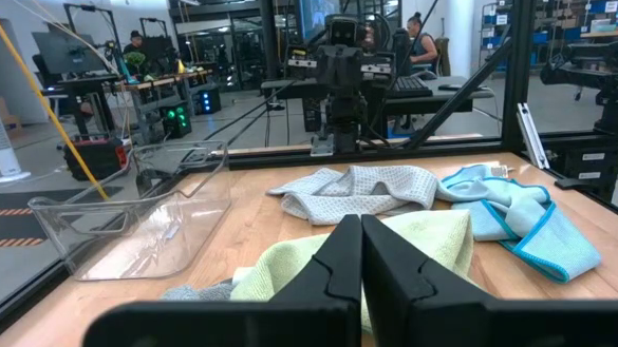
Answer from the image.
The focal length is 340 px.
> Relative to the gripper, how far over to the left or right is the blue towel at pixel [520, 220] in inches? Leave out the unit. Use signs: + is right.
8.3
> What's the forward offset of the blue towel at pixel [520, 220] from the fingertips along the tool axis in inches? Leave out the unit.
10.1
